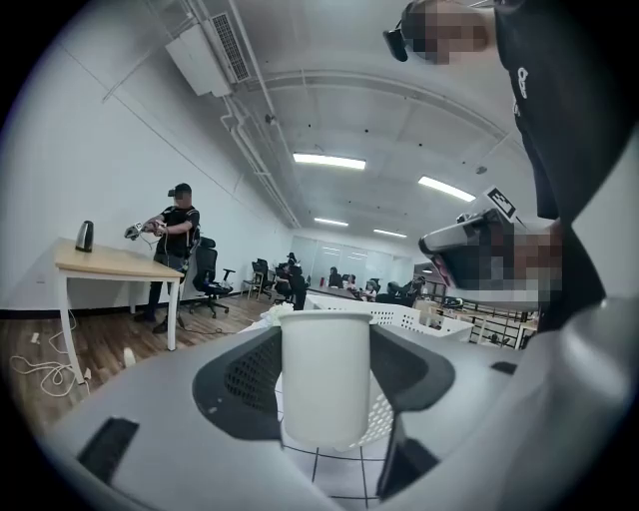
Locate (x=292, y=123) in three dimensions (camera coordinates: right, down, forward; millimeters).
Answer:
(-575, -2538, 2333)

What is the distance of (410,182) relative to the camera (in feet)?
10.914

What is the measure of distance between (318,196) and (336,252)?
7.424 ft

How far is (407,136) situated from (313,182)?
2.896m

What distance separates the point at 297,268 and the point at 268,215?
105.65 inches

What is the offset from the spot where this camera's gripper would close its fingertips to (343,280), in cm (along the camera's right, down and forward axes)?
(65.8, 74.1, 437.9)

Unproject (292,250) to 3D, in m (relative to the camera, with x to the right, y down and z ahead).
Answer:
(-1.257, -0.201, 6.270)

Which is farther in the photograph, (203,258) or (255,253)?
(255,253)

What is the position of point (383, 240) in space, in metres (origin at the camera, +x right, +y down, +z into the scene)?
(2.459, -0.587, 5.725)

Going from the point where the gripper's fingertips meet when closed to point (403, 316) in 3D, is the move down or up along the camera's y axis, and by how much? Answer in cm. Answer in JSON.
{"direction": "down", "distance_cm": 15.1}

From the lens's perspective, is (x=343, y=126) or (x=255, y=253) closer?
(x=343, y=126)

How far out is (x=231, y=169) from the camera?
240.9cm

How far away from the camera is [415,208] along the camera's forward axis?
4403mm

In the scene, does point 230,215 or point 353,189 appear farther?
point 353,189

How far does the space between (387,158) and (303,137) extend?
186.0 centimetres

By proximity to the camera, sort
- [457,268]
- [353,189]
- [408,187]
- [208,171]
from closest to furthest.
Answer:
[457,268] < [208,171] < [408,187] < [353,189]

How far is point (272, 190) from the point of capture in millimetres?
3456

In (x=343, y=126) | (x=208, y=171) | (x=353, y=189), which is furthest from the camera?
(x=353, y=189)

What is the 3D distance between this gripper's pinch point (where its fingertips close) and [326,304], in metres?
0.270

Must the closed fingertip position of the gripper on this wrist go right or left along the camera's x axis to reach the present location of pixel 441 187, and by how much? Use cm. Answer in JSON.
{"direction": "right", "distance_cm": 204.1}

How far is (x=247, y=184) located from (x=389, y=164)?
326.3 centimetres

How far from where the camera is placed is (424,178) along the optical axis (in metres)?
2.035

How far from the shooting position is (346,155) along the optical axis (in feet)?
9.833

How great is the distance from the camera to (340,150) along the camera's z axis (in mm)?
2887

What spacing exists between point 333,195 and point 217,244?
3830 mm

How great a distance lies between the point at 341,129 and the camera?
232.9cm

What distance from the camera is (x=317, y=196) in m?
5.196
